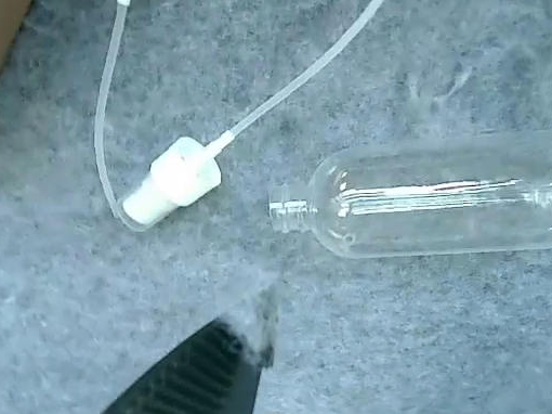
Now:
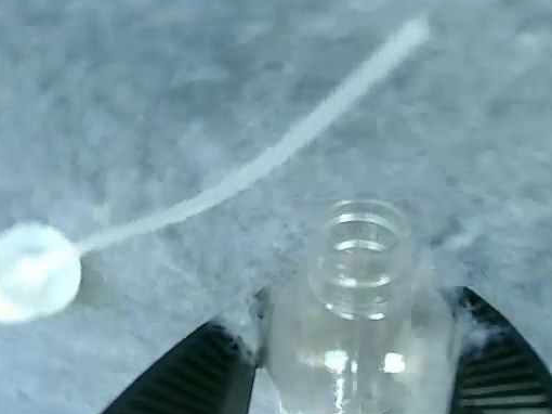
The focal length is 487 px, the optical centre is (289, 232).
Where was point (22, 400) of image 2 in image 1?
[126, 353]
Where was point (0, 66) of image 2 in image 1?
[199, 4]
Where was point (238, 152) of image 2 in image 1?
[335, 38]
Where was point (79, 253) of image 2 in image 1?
[218, 150]
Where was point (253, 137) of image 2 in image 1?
[344, 26]
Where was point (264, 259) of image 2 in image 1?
[348, 123]
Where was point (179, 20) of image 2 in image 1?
out of view
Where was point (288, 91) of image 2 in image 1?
out of view
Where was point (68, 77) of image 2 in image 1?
[240, 5]
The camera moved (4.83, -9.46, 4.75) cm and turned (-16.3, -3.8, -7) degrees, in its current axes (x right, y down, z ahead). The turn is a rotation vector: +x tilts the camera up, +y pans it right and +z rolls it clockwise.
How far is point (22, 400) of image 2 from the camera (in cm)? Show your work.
Same point in image 1: (126, 353)
Lens distortion: small
Corrected for the turn = (126, 353) rotated by (16.3, 3.8, 7) degrees = (160, 194)
Parallax in y = 194 − 400 = -206 px
Pixels from centre = 194 − 232 = -38 px
Depth = (focal length × move down − pixels from centre × move ahead) ÷ parallax = (487 × (-9.46) − (-38) × 4.75) ÷ (-206) = (-4607.02 − (-180.5)) ÷ (-206) = -4426.52 ÷ (-206) = 21.5 cm
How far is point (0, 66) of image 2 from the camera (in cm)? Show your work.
Same point in image 1: (199, 4)
Lens distortion: small
Corrected for the turn = (199, 4) rotated by (16.3, 3.8, 7) degrees = (261, -204)
Parallax in y = -204 − 66 = -270 px
Pixels from centre = -204 − 232 = -436 px
Depth = (focal length × move down − pixels from centre × move ahead) ÷ parallax = (487 × (-9.46) − (-436) × 4.75) ÷ (-270) = (-4607.02 − (-2071)) ÷ (-270) = -2536.02 ÷ (-270) = 9.4 cm
